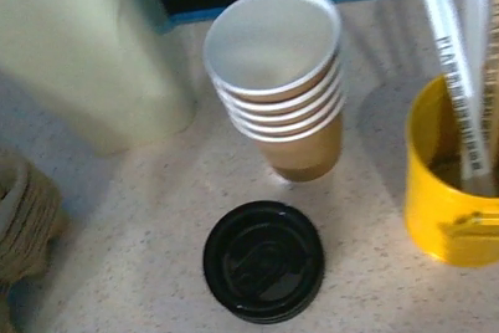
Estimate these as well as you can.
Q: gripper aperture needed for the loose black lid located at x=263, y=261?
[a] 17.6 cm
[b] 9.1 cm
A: [b] 9.1 cm
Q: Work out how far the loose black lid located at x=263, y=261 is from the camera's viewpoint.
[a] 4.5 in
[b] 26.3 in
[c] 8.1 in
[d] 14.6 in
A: [d] 14.6 in
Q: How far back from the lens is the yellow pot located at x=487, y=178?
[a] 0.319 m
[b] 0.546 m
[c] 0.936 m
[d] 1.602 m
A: [a] 0.319 m
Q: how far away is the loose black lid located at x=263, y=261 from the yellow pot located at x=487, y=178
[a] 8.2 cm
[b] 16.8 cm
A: [b] 16.8 cm
